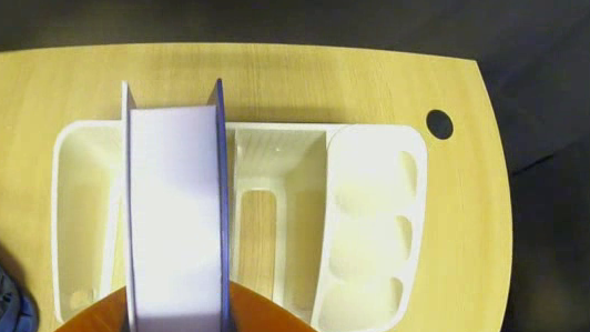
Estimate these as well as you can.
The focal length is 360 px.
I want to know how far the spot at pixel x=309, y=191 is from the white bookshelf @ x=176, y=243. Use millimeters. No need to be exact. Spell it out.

two hundred seventy-one millimetres

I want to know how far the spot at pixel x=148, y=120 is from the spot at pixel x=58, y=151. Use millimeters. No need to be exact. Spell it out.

two hundred thirty millimetres

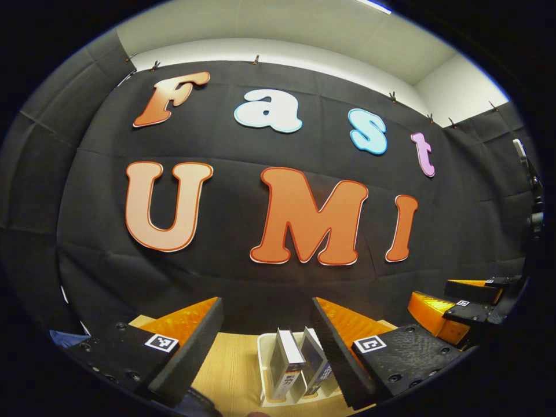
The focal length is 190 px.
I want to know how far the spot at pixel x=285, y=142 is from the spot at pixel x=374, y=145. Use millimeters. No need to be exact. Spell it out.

three hundred eighty millimetres

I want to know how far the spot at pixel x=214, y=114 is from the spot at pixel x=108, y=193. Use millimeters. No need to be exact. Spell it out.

five hundred thirty-six millimetres

